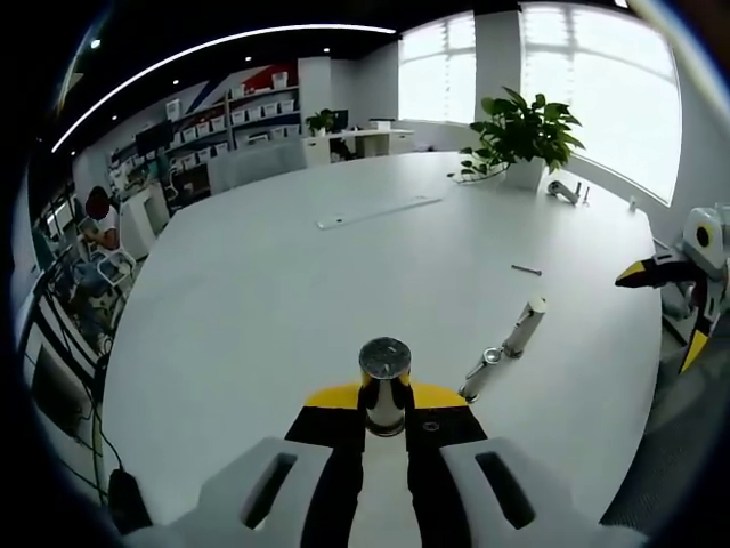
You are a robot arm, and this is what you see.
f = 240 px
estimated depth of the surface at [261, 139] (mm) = 3897
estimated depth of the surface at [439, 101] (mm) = 2740
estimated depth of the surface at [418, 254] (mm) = 358
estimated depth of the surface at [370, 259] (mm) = 347
